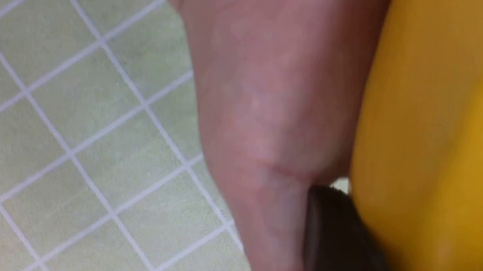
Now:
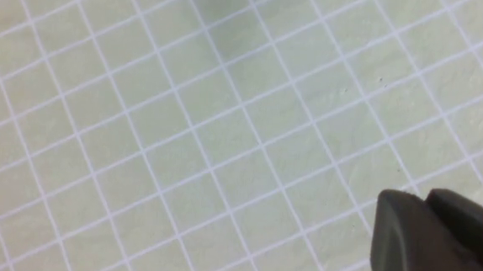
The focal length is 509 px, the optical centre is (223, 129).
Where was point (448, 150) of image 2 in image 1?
out of view
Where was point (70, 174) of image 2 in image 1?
out of view
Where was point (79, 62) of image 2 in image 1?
out of view
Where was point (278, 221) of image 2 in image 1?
out of view
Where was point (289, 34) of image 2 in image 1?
[139, 192]
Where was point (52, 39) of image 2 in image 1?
out of view
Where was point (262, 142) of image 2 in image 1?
out of view
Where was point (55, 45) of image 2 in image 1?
out of view
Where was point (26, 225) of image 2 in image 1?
out of view
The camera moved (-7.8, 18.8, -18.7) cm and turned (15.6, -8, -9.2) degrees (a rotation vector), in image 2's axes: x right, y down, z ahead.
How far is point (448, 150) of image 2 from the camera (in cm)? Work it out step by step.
Match in image 1: out of view, so can't triangulate
Estimated depth ≈ 41.3 cm
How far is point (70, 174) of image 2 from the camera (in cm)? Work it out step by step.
Match in image 1: out of view, so can't triangulate
Estimated depth ≈ 45.6 cm
